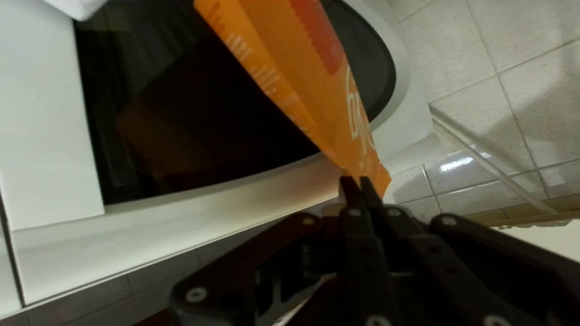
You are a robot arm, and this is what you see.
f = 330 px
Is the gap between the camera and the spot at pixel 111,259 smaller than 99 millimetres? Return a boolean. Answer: false
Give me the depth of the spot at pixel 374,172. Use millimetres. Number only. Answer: 196
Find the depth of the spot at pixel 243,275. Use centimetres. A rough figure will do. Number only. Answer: 9
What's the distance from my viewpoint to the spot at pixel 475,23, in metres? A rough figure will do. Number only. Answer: 0.35
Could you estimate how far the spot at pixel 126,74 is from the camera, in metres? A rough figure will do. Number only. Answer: 0.16
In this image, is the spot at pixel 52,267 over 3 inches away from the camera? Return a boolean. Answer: true
